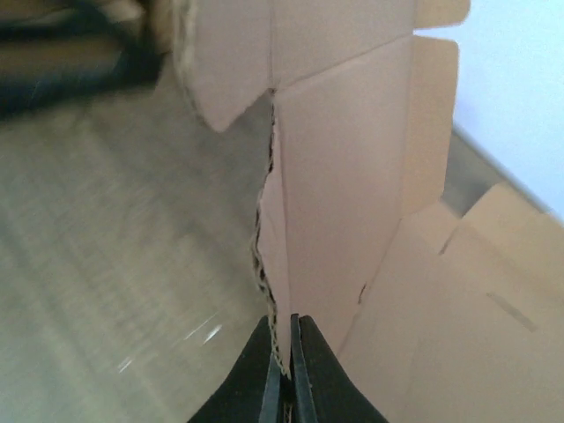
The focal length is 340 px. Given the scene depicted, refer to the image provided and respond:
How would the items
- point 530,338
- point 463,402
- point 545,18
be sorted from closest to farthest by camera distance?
point 463,402 < point 530,338 < point 545,18

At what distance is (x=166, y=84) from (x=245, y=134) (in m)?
0.104

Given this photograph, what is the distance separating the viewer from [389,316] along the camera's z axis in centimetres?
29.6

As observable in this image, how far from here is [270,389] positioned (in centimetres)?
6.3

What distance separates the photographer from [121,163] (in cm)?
31.5

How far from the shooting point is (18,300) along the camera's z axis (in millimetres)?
239

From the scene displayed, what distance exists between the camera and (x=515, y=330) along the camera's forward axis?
1.059 ft

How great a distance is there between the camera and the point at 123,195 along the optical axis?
0.985 ft

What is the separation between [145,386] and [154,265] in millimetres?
88

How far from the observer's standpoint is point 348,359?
26.7 cm

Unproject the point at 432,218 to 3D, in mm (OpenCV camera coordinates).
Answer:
(167, 8, 376)

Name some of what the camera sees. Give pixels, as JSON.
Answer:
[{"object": "raised panel", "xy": [344, 194]}]

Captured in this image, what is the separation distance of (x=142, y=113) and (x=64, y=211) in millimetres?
128

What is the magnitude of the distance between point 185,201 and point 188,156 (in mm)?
52

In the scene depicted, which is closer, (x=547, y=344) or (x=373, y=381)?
(x=373, y=381)

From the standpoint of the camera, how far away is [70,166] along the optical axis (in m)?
0.299

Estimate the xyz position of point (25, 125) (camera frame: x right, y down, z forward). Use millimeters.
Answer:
(-229, -77, 306)

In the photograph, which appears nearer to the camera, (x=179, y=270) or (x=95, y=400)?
(x=95, y=400)
